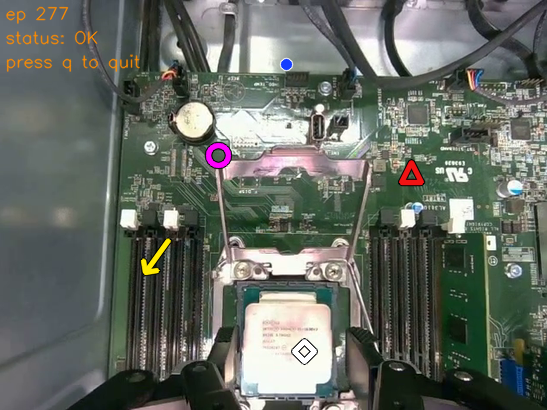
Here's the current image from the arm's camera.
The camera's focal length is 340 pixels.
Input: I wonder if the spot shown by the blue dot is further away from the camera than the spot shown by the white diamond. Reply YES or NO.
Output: YES.
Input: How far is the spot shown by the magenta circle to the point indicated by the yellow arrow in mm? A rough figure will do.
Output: About 73mm.
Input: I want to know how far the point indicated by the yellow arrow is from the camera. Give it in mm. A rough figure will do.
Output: About 175mm.
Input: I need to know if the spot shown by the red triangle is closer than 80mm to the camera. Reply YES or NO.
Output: NO.
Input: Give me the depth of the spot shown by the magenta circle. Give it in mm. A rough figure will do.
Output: About 185mm.
